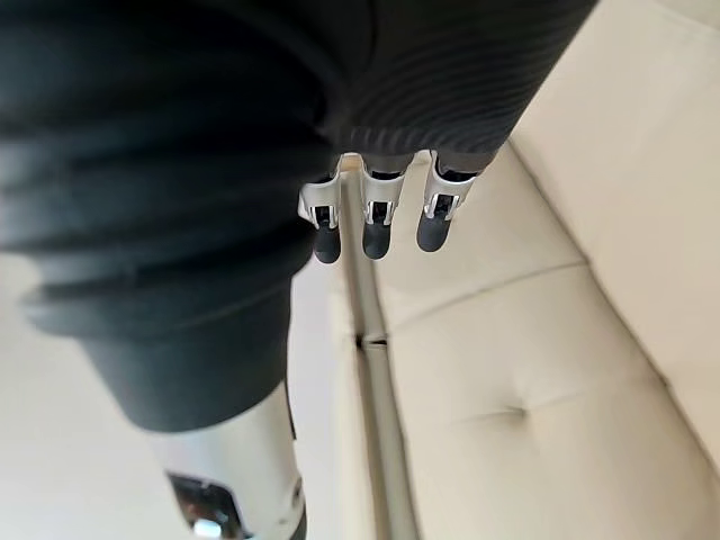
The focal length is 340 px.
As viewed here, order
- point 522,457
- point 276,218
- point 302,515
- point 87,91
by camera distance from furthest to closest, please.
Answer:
point 522,457 → point 302,515 → point 276,218 → point 87,91

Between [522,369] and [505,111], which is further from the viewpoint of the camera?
[522,369]

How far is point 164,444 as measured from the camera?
66mm

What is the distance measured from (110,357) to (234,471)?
33 millimetres

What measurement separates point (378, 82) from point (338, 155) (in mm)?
17

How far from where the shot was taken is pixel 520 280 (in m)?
0.55

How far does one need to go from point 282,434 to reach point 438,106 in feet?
0.26

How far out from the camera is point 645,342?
42.8cm

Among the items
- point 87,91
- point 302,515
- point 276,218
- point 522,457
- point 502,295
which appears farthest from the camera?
point 502,295

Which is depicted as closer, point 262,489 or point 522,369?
point 262,489

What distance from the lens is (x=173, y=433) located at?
2.54 inches

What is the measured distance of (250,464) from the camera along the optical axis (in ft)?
0.23

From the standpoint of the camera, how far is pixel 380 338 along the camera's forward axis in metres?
0.68

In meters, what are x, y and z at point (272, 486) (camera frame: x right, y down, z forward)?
(-0.017, 0.044, 0.074)

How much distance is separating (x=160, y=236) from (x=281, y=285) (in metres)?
0.02

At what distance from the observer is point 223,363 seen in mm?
63

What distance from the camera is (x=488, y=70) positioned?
0.06m

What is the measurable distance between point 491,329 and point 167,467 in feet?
1.76

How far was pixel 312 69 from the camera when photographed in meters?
0.05

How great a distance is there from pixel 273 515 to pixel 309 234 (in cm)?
6.3

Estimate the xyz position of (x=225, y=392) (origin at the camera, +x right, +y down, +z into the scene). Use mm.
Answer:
(-24, 21, 65)

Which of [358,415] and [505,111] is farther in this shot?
[358,415]

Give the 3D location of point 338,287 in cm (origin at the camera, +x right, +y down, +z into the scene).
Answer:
(-3.3, 0.8, 77.7)
